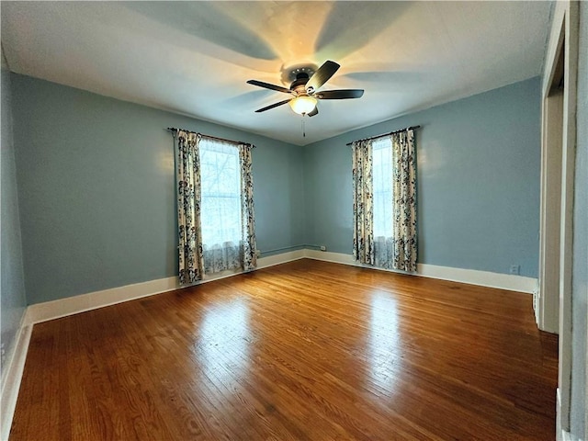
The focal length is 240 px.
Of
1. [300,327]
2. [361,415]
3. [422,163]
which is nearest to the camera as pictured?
[361,415]

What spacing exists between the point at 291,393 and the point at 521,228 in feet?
11.2

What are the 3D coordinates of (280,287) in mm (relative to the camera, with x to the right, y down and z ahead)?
(-199, 995, 3555)

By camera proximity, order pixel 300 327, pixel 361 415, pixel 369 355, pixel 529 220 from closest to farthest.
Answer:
pixel 361 415 < pixel 369 355 < pixel 300 327 < pixel 529 220

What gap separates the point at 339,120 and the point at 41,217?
4.23m

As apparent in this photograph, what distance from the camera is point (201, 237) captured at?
12.4 feet

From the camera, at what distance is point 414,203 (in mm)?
3861

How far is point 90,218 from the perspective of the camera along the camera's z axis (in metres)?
2.92

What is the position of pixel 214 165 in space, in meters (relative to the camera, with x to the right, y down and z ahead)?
(-1.35, -0.93, 4.05)

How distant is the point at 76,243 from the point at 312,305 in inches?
114

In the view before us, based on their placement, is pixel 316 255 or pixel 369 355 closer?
pixel 369 355

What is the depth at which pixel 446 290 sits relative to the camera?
3.15 m

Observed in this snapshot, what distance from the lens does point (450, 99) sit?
344 centimetres

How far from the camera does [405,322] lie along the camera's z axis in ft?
7.55

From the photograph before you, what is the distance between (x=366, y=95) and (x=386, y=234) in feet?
7.57

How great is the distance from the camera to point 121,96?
3.07 metres

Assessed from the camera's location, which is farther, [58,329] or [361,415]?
[58,329]

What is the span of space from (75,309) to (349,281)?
354 cm

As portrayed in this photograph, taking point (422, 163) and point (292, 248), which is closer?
point (422, 163)

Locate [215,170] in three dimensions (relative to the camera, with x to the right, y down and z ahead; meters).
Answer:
(-1.34, -0.85, 4.06)

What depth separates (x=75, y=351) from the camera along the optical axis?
1.99m

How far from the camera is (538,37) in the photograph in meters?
2.13

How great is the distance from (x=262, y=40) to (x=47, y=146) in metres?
2.65
